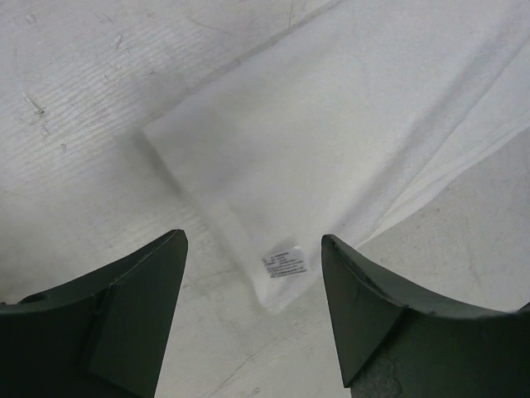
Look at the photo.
<question>which way do i move the gripper sideways to get away from the cloth near (332, 134)?</question>
<answer>left</answer>
<question>To line up with the small label near (286, 263), should the gripper head left or head right?</question>
<answer>right</answer>
<question>In this photo, which way must the small label near (286, 263) travel vertically to reach the cloth near (332, 134): up or down?</question>
<answer>up</answer>
<question>If the gripper moves 230 millimeters forward, will its fingertips undershoot the cloth near (332, 134)? Return a boolean.</question>
<answer>false</answer>
